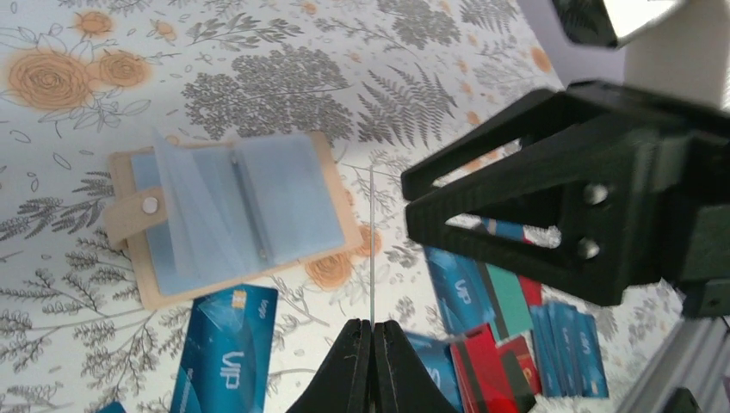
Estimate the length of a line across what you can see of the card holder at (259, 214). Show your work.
True size ≈ 16.6 cm
Opposite edges: (110, 237), (335, 167)
Size in pixels = √((335 − 110)² + (237 − 167)²) = 236 px
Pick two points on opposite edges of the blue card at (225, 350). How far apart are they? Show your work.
True size ≈ 5.3 cm
Opposite edges: (184, 345), (270, 356)
Size in pixels = √((270 − 184)² + (356 − 345)²) = 87 px
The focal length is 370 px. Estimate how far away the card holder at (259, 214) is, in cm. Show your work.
Distance = focal length × true size ÷ size in pixels = 370 × 16.6 ÷ 236 = 26.0 cm
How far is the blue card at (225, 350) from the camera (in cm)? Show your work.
Distance = focal length × true size ÷ size in pixels = 370 × 5.3 ÷ 87 = 22.5 cm
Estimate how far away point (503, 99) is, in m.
0.492
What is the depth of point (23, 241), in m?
0.204
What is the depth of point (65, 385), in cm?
19.3
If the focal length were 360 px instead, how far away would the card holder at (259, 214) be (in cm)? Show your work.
Distance = focal length × true size ÷ size in pixels = 360 × 16.6 ÷ 236 = 25.3 cm
